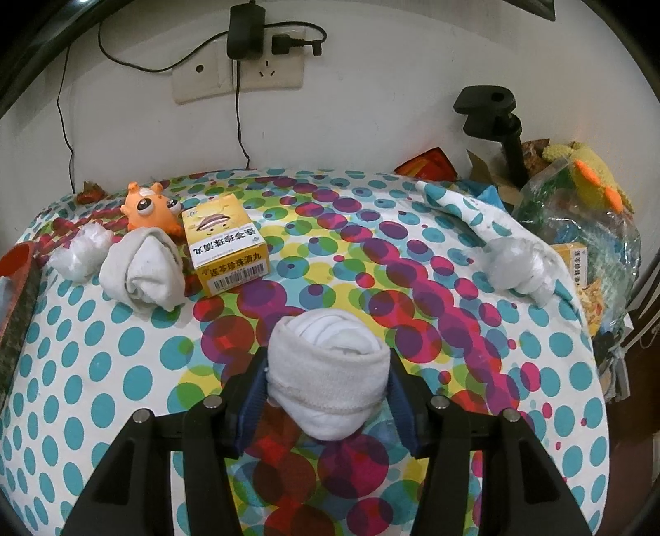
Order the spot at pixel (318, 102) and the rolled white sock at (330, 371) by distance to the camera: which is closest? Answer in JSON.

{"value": "rolled white sock at (330, 371)"}

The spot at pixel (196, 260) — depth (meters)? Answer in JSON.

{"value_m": 0.149}

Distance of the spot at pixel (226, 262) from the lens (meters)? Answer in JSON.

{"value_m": 0.154}

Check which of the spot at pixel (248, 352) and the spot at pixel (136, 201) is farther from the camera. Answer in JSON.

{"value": "spot at pixel (136, 201)"}

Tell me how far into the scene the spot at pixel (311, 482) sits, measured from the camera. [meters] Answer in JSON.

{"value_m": 0.093}

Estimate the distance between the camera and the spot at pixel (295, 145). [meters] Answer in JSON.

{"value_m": 0.297}

